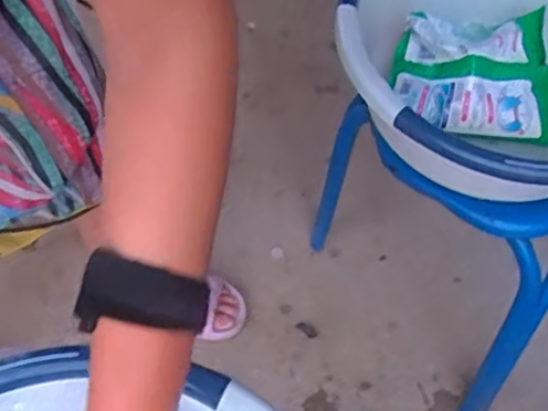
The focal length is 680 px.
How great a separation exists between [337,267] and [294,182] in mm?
171

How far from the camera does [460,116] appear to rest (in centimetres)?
68.9

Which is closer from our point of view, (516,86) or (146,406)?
(146,406)

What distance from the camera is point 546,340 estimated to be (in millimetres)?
1040

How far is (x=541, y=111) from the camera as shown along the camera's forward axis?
0.711 m

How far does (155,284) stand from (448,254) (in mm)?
865

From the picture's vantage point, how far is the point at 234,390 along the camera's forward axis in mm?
447

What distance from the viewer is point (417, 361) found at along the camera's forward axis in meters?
1.040

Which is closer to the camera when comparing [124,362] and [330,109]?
[124,362]

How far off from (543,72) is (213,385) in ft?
1.698

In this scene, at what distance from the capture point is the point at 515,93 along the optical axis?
69.6 cm

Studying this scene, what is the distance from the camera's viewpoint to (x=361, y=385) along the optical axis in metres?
1.004

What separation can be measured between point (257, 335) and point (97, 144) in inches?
16.22

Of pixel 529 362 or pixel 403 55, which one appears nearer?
pixel 403 55

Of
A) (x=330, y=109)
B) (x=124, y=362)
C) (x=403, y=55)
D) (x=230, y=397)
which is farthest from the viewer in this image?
(x=330, y=109)

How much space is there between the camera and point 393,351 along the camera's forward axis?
1.052m

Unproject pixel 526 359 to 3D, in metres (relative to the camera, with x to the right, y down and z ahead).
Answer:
(0.389, 0.238, 1.026)

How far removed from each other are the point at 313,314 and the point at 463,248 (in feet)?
0.893

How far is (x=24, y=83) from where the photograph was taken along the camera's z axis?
0.665m

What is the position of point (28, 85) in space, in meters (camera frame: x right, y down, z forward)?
(-0.232, -0.114, 0.668)

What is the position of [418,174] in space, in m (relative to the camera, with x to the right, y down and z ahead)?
(0.148, -0.032, 0.691)

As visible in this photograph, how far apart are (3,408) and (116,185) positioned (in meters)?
0.225

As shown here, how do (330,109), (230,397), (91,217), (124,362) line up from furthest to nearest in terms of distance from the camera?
(330,109) > (91,217) > (230,397) > (124,362)
